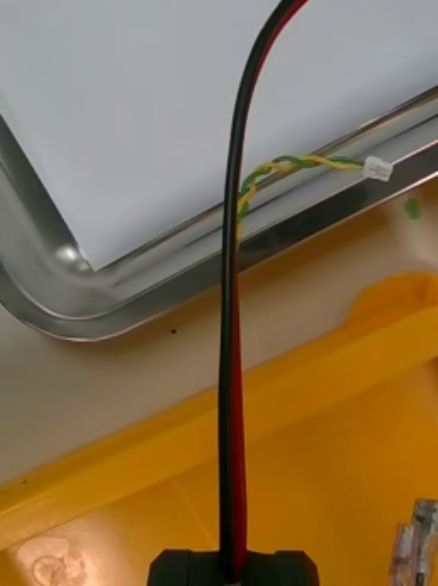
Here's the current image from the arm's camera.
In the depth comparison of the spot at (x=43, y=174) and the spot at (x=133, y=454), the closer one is the spot at (x=133, y=454).
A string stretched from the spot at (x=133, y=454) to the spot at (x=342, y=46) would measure 165 millimetres.
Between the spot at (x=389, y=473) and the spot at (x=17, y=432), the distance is 168 millimetres.
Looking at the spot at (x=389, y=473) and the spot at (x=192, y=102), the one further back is the spot at (x=389, y=473).
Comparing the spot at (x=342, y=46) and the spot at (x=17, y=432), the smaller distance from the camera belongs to the spot at (x=342, y=46).
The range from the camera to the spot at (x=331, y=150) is 255 millimetres.
